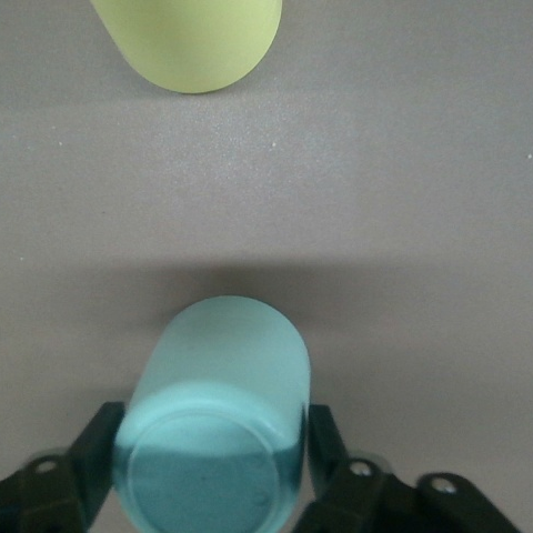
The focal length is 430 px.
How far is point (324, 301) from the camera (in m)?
0.193
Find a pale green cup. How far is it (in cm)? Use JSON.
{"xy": [187, 44], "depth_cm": 14.4}
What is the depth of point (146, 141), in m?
0.189
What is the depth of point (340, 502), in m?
0.097
